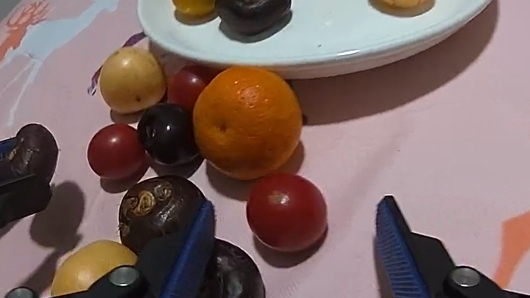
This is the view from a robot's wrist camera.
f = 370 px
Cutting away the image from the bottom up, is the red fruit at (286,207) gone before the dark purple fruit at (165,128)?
yes
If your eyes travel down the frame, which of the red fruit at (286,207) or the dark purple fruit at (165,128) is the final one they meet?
the red fruit
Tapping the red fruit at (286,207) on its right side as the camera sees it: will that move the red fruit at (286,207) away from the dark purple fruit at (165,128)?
no
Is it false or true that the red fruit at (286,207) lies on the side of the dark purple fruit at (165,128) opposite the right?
false
